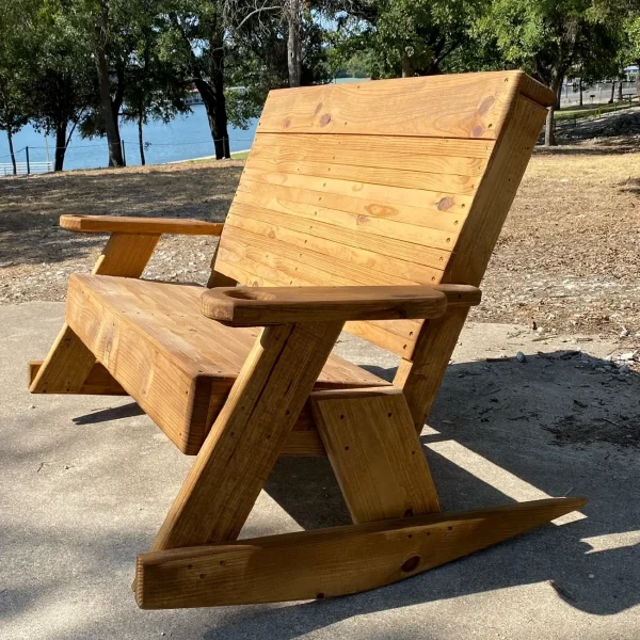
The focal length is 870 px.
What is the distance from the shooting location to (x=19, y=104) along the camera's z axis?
1217 inches

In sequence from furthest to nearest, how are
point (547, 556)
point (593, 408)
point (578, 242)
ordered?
point (578, 242)
point (593, 408)
point (547, 556)

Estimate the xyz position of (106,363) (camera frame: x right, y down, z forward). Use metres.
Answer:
(-0.65, 0.13, 2.65)

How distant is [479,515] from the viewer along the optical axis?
233cm

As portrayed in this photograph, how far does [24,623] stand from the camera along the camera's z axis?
2.05 m

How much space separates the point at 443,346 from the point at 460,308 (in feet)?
0.41

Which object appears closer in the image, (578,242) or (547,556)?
(547,556)

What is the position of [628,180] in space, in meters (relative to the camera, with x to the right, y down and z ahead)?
(4.04, -1.82, 11.38)

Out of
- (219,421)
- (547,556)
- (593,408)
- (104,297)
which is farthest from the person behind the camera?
(593,408)

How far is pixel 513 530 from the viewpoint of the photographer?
241 cm

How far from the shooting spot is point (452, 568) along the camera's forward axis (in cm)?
229

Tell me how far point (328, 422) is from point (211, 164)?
48.1 ft

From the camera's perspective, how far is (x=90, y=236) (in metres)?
8.09

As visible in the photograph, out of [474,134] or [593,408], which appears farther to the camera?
[593,408]

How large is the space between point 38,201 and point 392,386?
9.59 m

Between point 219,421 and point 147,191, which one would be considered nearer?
point 219,421

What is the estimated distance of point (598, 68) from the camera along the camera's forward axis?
23047 millimetres

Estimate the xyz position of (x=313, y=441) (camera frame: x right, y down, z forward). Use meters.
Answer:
(-0.02, 0.30, 2.19)

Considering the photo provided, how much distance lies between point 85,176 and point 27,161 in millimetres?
10784

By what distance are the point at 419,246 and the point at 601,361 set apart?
1.85m

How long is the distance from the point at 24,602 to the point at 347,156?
5.59 feet

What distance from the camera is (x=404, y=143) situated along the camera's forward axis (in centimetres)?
268

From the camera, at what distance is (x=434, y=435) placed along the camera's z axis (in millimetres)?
3262
